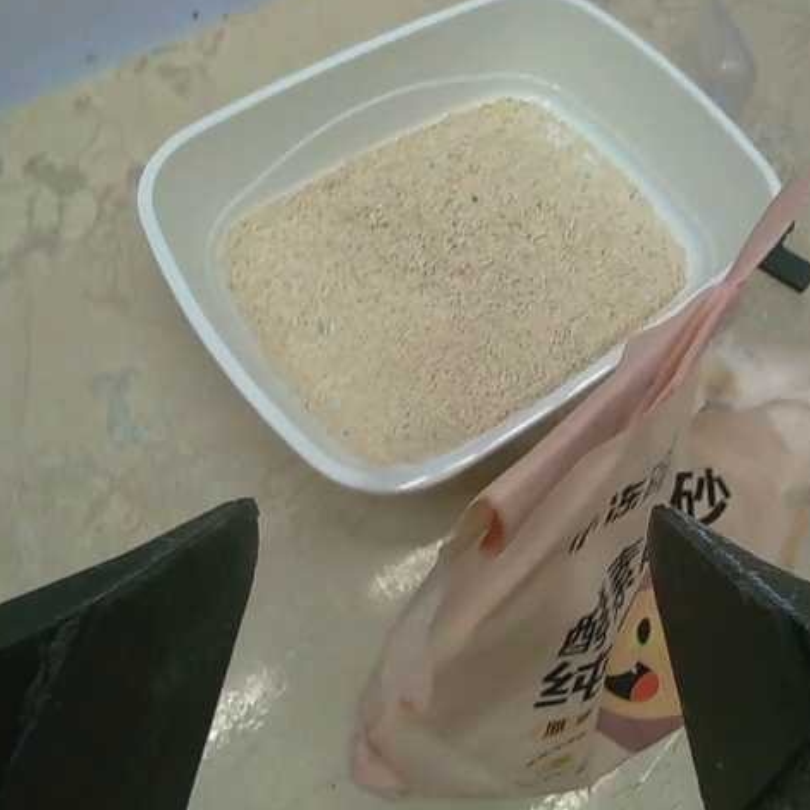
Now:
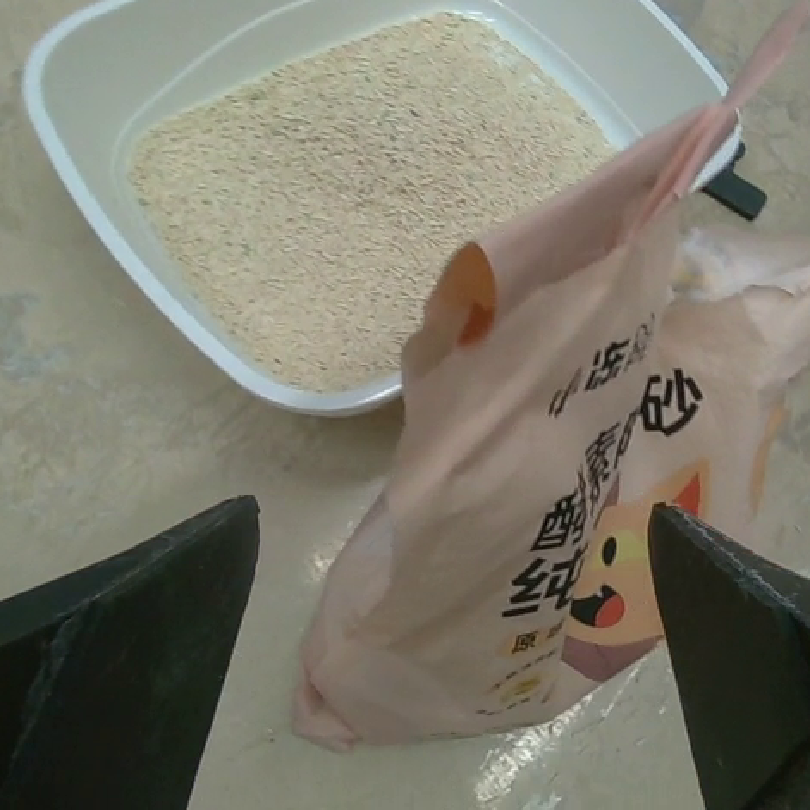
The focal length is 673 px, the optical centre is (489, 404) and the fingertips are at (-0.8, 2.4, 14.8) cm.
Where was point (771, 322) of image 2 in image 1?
[795, 431]
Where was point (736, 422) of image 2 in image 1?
[762, 521]
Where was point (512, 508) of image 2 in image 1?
[537, 630]
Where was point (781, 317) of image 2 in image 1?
[804, 427]
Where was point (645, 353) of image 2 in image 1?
[663, 481]
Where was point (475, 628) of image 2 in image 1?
[509, 717]
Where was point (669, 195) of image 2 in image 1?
[667, 388]
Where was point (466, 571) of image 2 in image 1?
[493, 680]
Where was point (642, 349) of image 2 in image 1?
[659, 481]
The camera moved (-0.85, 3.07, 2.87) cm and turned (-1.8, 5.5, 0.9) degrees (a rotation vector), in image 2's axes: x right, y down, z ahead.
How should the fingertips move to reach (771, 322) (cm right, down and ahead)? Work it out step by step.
Same point in image 1: (795, 431)
Lens distortion: small
Corrected for the turn = (795, 431) rotated by (1.8, -5.5, -0.9) degrees = (720, 405)
Parallax in y = 405 − 322 = 83 px
Pixels from centre = 405 − 404 = 1 px
Depth = (focal length × move down − pixels from centre × move ahead) ÷ parallax = (673 × 3.07 − 1 × 2.87) ÷ 83 = (2066.11 − 2.87) ÷ 83 = 2063.24 ÷ 83 = 24.9 cm
Right of the camera = (x − centre x) × depth ÷ focal length = (771 − 489) × 24.9 ÷ 673 = 10.4 cm
Down from the camera = (y − centre y) × depth ÷ focal length = (322 − 404) × 24.9 ÷ 673 = -3.0 cm
From the fingertips = (right, down, depth) − fingertips = (10.4, -3.0, 24.9) − (-0.8, 2.4, 14.8) = (11.2, -5.4, 10.1) cm
Would the fingertips close on that exact spot? no
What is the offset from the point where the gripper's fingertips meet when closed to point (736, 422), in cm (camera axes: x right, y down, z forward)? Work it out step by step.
Same point in image 1: (762, 521)
Lens distortion: small
Corrected for the turn = (762, 521) rotated by (1.8, -5.5, -0.9) degrees = (690, 492)
Parallax in y = 492 − 422 = 70 px
Pixels from centre = 492 − 404 = 88 px
Depth = (focal length × move down − pixels from centre × move ahead) ÷ parallax = (673 × 3.07 − 88 × 2.87) ÷ 70 = (2066.11 − 252.56) ÷ 70 = 1813.55 ÷ 70 = 25.9 cm
Right of the camera = (x − centre x) × depth ÷ focal length = (736 − 489) × 25.9 ÷ 673 = 9.5 cm
Down from the camera = (y − centre y) × depth ÷ focal length = (422 − 404) × 25.9 ÷ 673 = 0.7 cm
From the fingertips = (right, down, depth) − fingertips = (9.5, 0.7, 25.9) − (-0.8, 2.4, 14.8) = (10.3, -1.7, 11.1) cm
Would the fingertips close on that exact spot? no
